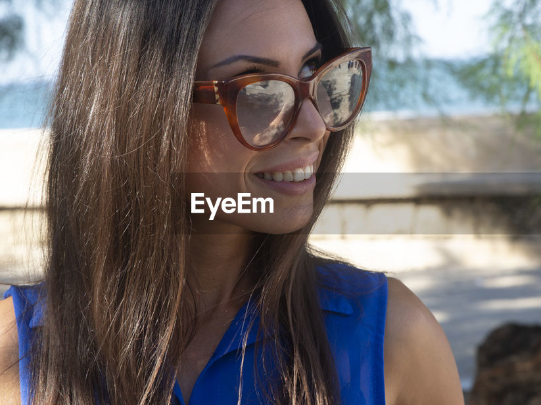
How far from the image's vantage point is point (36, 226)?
141 cm

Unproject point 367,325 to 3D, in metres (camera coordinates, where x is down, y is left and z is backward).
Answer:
(0.19, -0.15, -1.15)

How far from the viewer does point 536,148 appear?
452cm

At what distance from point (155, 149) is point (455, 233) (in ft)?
12.5

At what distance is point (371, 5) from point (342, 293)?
1634 mm

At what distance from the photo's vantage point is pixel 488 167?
5.79m

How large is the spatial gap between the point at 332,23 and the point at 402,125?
3.86m

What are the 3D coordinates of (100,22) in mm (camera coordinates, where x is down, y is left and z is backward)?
(-262, 246, -1074)

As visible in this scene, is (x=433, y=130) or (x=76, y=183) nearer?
(x=76, y=183)

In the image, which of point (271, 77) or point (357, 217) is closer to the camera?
point (271, 77)

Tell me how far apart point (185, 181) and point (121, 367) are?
0.29 metres

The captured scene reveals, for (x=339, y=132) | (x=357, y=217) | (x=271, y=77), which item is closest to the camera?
(x=271, y=77)

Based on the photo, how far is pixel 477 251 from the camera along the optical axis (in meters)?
6.11

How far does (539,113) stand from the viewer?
2.16 meters

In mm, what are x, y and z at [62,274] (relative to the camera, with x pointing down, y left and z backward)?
(115, 329, -1175)

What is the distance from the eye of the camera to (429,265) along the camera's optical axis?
570 cm

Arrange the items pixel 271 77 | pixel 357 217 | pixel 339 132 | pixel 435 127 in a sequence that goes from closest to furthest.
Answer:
1. pixel 271 77
2. pixel 339 132
3. pixel 357 217
4. pixel 435 127

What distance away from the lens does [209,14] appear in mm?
1018

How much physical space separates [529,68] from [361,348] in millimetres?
1268

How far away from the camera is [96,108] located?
1.07 metres

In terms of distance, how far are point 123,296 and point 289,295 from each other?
25cm

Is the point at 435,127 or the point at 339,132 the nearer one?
the point at 339,132

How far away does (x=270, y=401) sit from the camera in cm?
109
